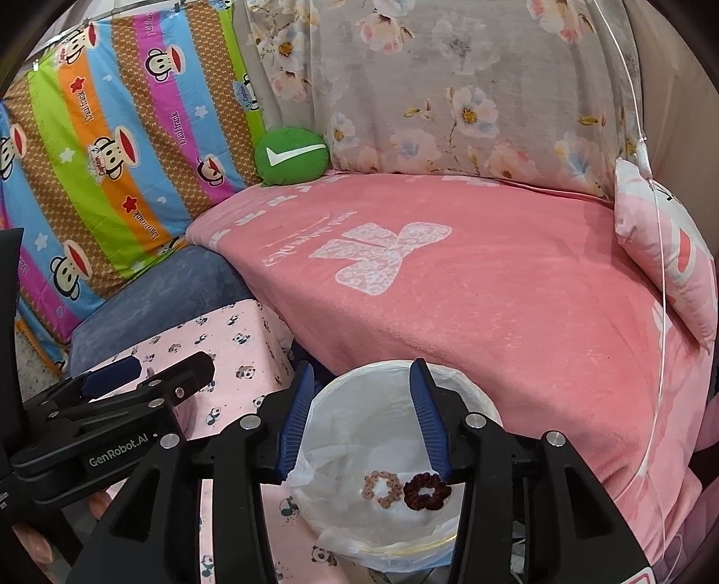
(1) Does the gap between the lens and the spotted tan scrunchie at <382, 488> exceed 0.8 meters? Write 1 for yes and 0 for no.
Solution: 0
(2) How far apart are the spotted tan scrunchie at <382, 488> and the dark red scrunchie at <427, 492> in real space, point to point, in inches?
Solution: That's roughly 3.1 inches.
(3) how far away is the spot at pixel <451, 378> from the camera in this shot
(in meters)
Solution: The depth is 0.328 meters.
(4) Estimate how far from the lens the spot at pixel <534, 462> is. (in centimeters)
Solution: Looks like 6.3 centimeters.
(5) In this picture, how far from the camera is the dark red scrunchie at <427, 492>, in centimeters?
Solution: It's 39.2 centimeters away.
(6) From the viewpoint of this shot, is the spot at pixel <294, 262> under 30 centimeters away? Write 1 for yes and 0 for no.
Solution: 0
